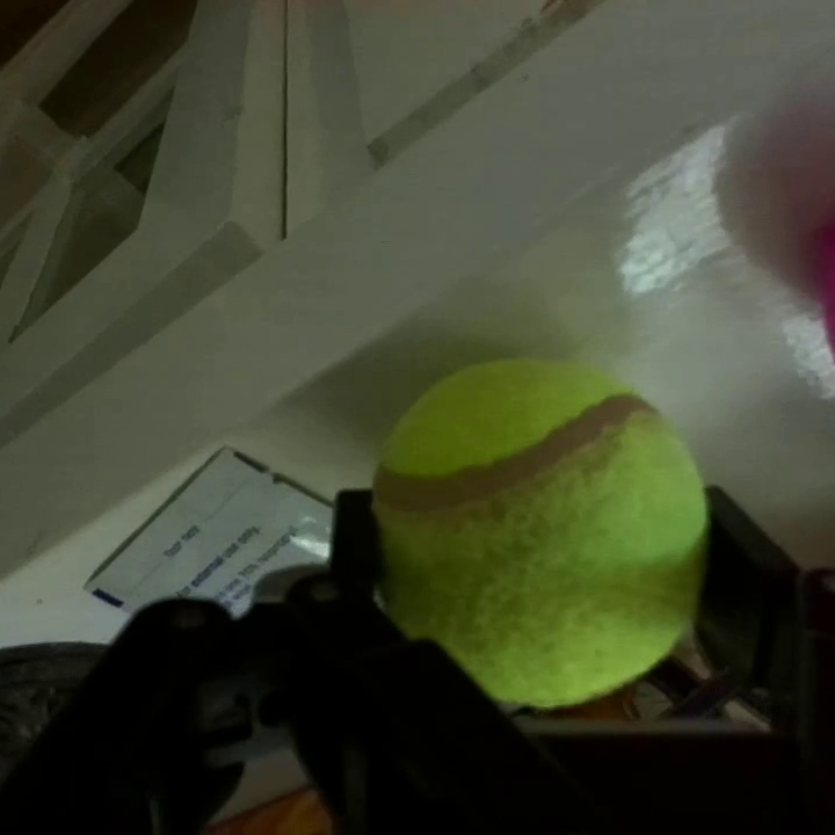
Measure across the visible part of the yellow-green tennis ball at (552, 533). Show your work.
True size ≈ 5.4 cm
Endpoints: (380, 533), (704, 533)
Apparent size = 704 − 380 = 324 px
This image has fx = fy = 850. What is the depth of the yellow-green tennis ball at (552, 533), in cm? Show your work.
Distance from the camera = focal length × true size / apparent size = 850 × 5.4 / 324 = 14.2 cm
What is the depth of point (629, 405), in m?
0.144
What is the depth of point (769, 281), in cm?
16.5
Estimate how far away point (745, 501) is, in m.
0.211
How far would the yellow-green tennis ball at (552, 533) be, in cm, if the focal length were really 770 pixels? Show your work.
Distance from the camera = focal length × true size / apparent size = 770 × 5.4 / 324 = 12.8 cm
